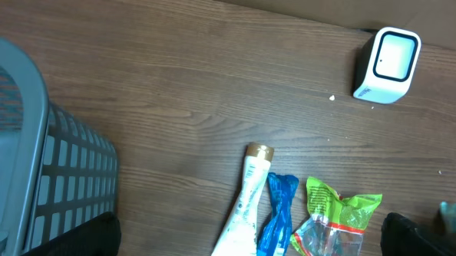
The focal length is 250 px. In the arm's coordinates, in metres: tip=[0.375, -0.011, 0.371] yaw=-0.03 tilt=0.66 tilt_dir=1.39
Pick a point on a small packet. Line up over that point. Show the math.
Small packet: at (326, 240)
Spot straight below the gripper: (222, 195)
Gap right in the image: about 0.176 m
Gap up in the image: about -0.073 m
Image right, in the arm's axes = (cos(yaw), sin(yaw)) = (cos(-0.03), sin(-0.03)) = (1.000, -0.030)
Image up, in the arm's axes = (-sin(yaw), cos(yaw)) = (0.030, 1.000)
Move = gap right * image right + gap up * image up = 0.176 * (1.000, -0.030) + (-0.073) * (0.030, 1.000) = (0.174, -0.078) m
Goal = tip + move = (0.375, -0.011) + (0.174, -0.078) = (0.549, -0.089) m
Length of the move = sqrt(0.174^2 + (-0.078)^2) = 0.191 m
Lined up before the move (within 0.02 m)? 0.191 >= 0.02, so no
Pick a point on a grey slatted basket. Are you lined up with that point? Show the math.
Grey slatted basket: at (58, 158)
Spot straight below the gripper: (222, 195)
Gap right in the image: about -0.167 m
Gap up in the image: about 0.041 m
Image right, in the arm's axes = (cos(yaw), sin(yaw)) = (cos(-0.03), sin(-0.03)) = (1.000, -0.030)
Image up, in the arm's axes = (-sin(yaw), cos(yaw)) = (0.030, 1.000)
Move = gap right * image right + gap up * image up = -0.167 * (1.000, -0.030) + 0.041 * (0.030, 1.000) = (-0.166, 0.046) m
Goal = tip + move = (0.375, -0.011) + (-0.166, 0.046) = (0.209, 0.035) m
Length of the move = sqrt((-0.166)^2 + 0.046^2) = 0.172 m
Lined up (within 0.02 m)? 0.172 >= 0.02, so no
